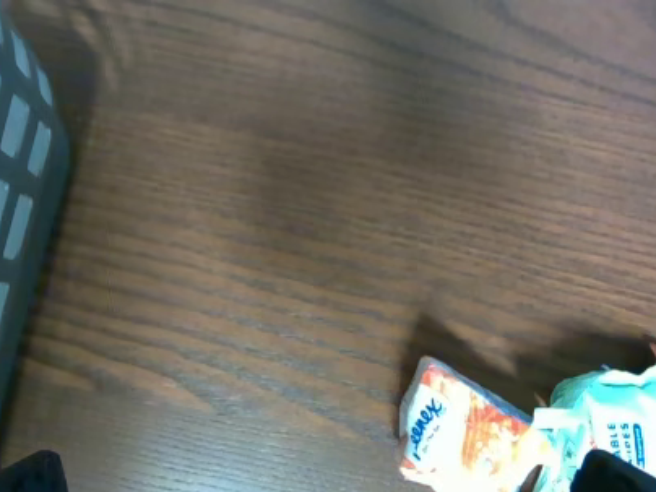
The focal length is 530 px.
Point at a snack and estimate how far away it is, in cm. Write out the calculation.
Position in the image: (473, 448)
Edge pixels: (437, 491), (494, 397)
Apparent size = sqrt((494 - 437)^2 + (491 - 397)^2) = 110 px
Real size ≈ 4.7 cm
Depth = focal length * real size / apparent size = 530 * 4.7 / 110 = 22.6 cm
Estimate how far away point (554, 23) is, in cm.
27.9
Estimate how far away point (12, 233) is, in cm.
21.3
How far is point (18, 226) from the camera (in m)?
0.216
